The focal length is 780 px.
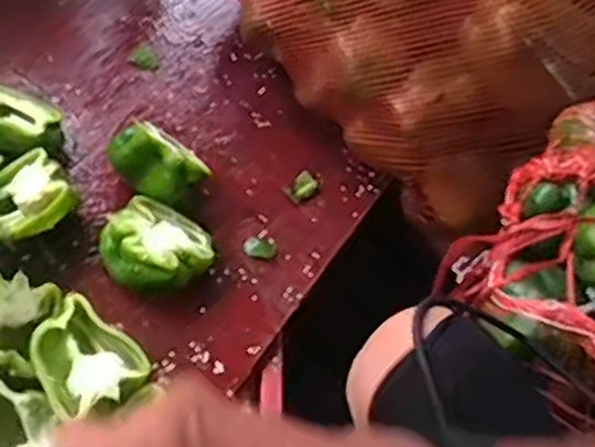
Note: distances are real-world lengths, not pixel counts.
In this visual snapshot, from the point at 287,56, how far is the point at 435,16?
0.480ft

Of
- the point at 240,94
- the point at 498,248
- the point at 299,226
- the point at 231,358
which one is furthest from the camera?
the point at 240,94

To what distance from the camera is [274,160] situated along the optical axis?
78.5 cm

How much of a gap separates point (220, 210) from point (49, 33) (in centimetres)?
31.7

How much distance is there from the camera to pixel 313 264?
715 mm

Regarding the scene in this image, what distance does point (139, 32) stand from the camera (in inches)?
33.46

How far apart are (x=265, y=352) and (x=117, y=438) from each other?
0.344 metres

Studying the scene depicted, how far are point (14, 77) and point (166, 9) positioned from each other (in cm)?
19.5

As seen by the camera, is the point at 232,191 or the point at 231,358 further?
the point at 232,191

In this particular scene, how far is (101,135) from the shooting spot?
30.57 inches

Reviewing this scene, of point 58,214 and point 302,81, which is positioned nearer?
point 58,214

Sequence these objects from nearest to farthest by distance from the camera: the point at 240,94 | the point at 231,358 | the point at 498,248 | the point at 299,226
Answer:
the point at 498,248, the point at 231,358, the point at 299,226, the point at 240,94

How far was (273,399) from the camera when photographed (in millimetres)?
654

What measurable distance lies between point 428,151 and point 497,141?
6.1 cm

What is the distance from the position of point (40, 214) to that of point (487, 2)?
43.4 cm

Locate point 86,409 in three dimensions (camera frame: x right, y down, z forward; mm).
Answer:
(-154, 134, 579)

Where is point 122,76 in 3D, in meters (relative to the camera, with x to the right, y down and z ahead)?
(-0.188, -0.158, 0.824)

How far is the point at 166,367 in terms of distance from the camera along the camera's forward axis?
0.643 m

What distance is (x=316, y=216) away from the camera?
0.751 m

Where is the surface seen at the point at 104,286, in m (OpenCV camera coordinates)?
(-0.170, 0.055, 0.691)

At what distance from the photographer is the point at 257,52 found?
0.845m

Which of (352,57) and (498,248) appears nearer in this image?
(498,248)

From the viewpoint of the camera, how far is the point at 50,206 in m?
0.664
